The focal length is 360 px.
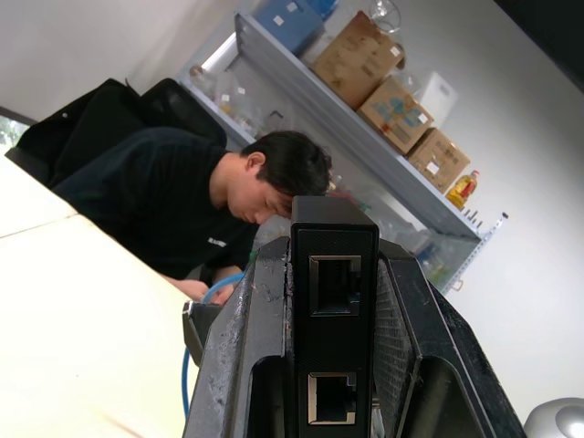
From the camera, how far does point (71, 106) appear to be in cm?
101.5

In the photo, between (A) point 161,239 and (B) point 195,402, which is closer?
(B) point 195,402

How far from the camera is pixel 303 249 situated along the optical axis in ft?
0.26

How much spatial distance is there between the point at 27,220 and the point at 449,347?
0.56 m

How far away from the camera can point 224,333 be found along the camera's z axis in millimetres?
66

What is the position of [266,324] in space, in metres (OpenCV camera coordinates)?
(-0.004, 0.018, 0.064)

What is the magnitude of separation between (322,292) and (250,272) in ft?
0.06

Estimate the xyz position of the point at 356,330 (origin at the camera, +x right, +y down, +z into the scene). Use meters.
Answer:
(0.015, 0.025, 0.082)

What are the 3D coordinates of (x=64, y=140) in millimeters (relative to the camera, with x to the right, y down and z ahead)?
(-646, -225, 1012)

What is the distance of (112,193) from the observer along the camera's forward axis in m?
0.74

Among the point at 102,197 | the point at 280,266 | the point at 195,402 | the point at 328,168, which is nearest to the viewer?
the point at 195,402

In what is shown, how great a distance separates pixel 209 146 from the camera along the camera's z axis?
879 millimetres

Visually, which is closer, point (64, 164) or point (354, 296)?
point (354, 296)

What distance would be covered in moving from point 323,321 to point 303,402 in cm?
2.0

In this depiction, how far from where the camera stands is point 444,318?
6.6 centimetres

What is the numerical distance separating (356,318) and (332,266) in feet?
0.04

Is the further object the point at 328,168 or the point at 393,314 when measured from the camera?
the point at 328,168

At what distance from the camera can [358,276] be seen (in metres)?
0.08

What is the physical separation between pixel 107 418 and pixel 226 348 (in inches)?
12.24

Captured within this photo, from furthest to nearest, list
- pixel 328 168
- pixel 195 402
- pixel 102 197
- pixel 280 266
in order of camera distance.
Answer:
pixel 328 168, pixel 102 197, pixel 280 266, pixel 195 402

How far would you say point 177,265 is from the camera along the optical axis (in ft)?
3.18

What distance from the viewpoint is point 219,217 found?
0.96 m
